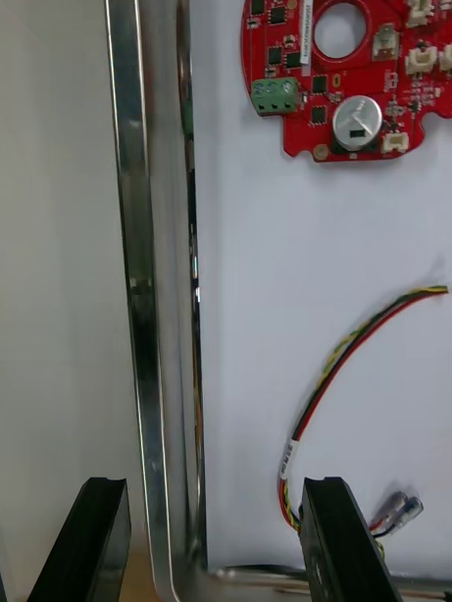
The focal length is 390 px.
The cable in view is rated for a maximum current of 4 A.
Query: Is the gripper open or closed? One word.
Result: Open
Query: I'm wondering how far the metal tray at (x=134, y=282) is from the round red circuit board at (x=351, y=68).
Result: 11.2 centimeters.
Query: Let me know whether the round red circuit board at (x=351, y=68) is farther from the camera than 7.7 centimeters. (yes/no)
Result: Yes.
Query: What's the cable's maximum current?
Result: 4 A
Query: Would you say the spot at pixel (x=214, y=223) lies more than 35 centimeters from where the camera is? (yes/no)
Result: No.
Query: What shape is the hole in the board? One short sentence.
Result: The hole is round.
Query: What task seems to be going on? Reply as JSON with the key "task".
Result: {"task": "picking up a cable"}
Query: Work out how far the metal tray at (x=134, y=282) is from the camera's viewpoint.
Result: 14.5 centimeters.
